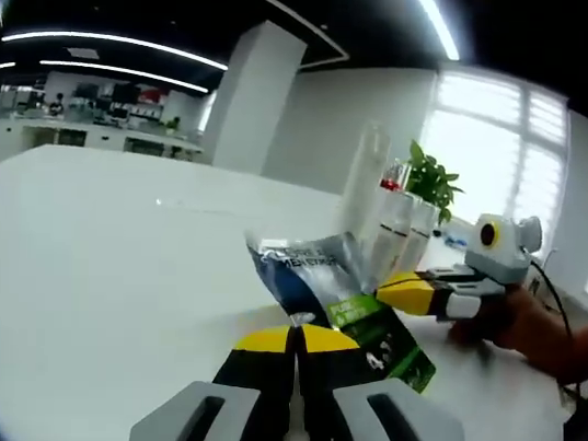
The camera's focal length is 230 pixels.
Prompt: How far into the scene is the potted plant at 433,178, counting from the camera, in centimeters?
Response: roughly 84.1 cm

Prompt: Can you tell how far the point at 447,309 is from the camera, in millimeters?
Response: roughly 151 mm

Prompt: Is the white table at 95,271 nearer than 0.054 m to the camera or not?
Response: no

